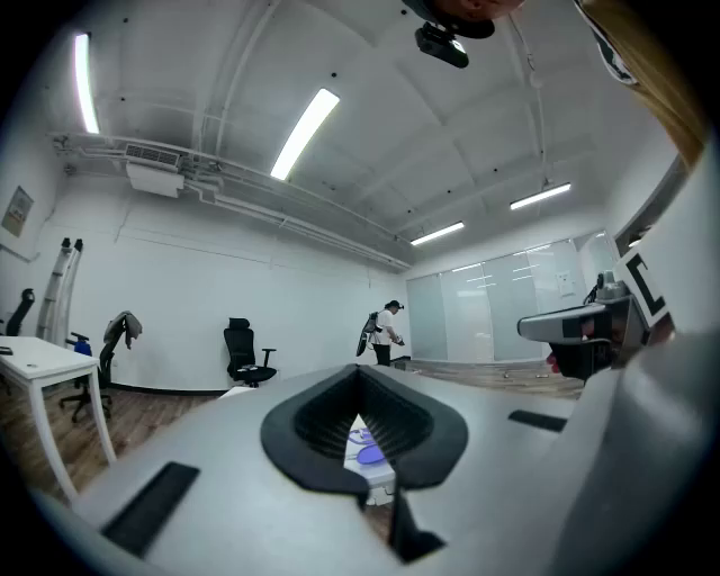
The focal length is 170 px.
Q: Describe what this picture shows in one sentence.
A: A fisheye view from a gripper shows a white-walled room with office chairs, a white table, a ladder, glass panels and a person standing in the background.
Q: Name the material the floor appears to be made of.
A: Wood or wood-look planks
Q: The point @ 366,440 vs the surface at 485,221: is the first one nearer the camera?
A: Yes.
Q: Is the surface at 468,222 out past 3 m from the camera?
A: Yes.
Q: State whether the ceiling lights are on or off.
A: On
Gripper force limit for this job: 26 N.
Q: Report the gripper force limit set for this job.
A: 26 N
